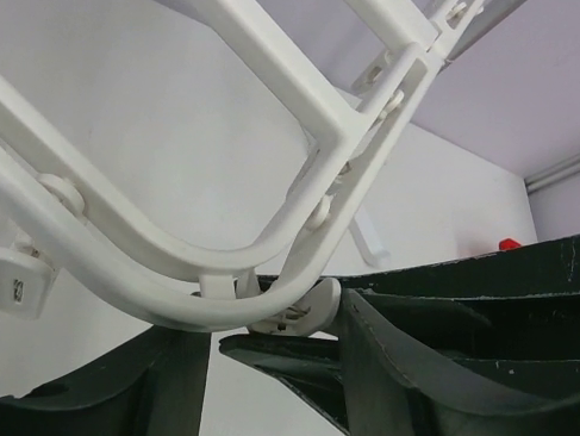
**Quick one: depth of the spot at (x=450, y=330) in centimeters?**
16.5 centimetres.

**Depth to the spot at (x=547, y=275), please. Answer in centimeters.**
14.7 centimetres.

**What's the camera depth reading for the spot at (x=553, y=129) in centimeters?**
91.7 centimetres.

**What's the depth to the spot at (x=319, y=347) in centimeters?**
14.8 centimetres.

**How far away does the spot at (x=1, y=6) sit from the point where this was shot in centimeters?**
52.0 centimetres.

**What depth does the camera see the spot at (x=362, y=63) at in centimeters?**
77.4 centimetres.

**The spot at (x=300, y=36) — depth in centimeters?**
72.4 centimetres.

